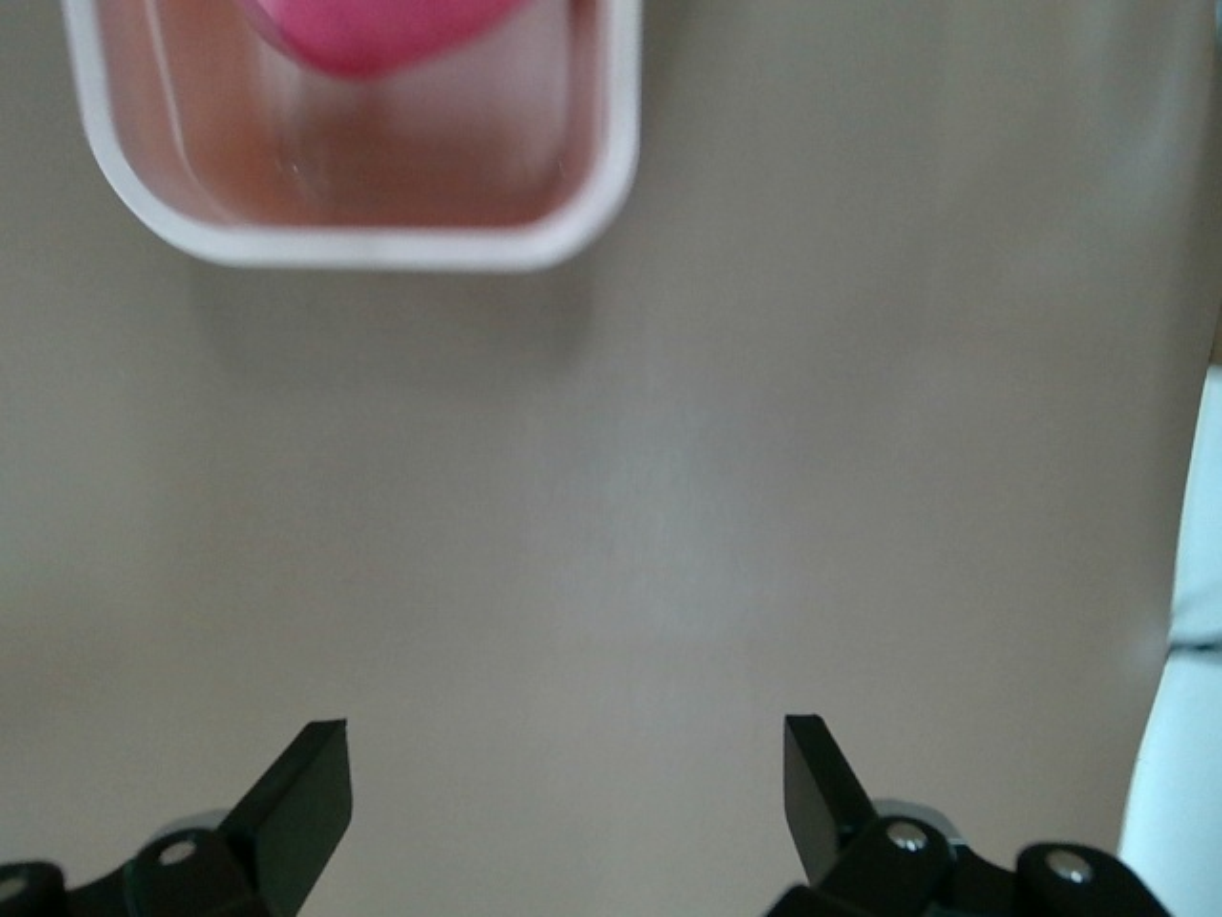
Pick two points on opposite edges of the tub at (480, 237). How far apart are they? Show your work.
Actual size ≈ 23.7 cm
Edge pixels: (86, 136), (640, 136)
Size in pixels = 640 - 86 = 554 px
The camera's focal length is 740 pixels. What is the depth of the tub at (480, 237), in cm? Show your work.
Depth = focal length × actual size / size in pixels = 740 × 23.7 / 554 = 31.7 cm
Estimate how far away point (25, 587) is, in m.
0.493
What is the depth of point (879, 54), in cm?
45.1
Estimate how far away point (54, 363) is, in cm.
46.2
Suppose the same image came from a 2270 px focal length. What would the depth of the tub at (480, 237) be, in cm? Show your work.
Depth = focal length × actual size / size in pixels = 2270 × 23.7 / 554 = 97.1 cm
